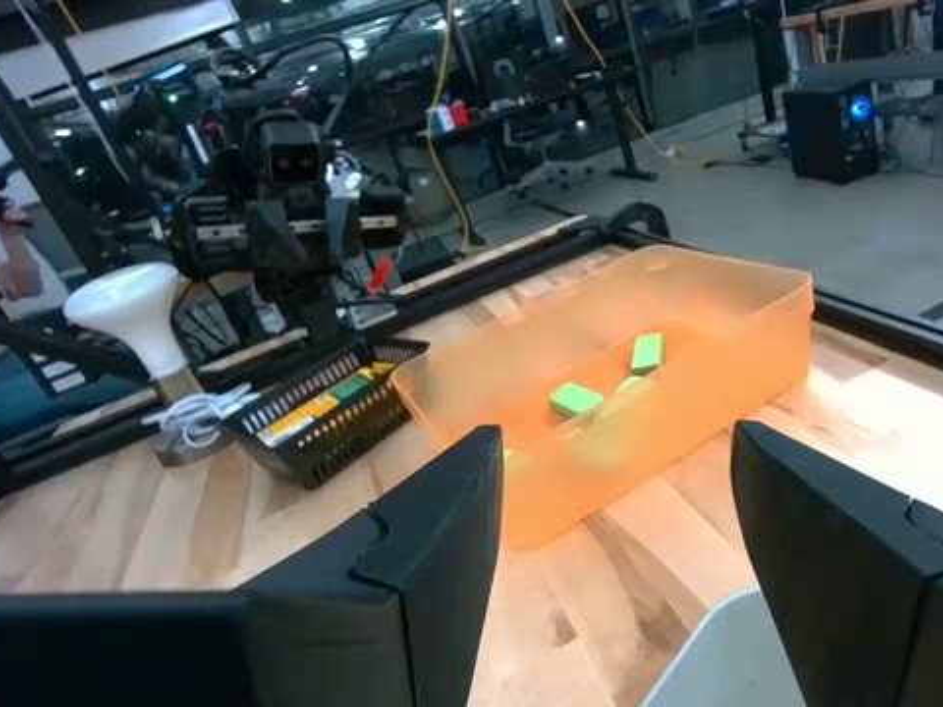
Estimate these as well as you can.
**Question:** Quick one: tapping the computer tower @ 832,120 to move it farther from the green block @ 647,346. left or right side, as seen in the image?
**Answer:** left

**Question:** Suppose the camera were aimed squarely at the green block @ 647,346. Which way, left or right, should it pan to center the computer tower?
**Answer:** right

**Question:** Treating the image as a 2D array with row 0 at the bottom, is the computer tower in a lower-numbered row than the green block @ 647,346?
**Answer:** no

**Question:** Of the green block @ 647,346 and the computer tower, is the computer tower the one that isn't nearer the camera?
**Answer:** yes

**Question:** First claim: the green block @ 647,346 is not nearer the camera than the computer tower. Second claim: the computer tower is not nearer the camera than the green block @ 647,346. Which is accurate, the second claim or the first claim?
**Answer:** the second claim

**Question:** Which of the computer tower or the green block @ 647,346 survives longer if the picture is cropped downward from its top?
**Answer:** the green block

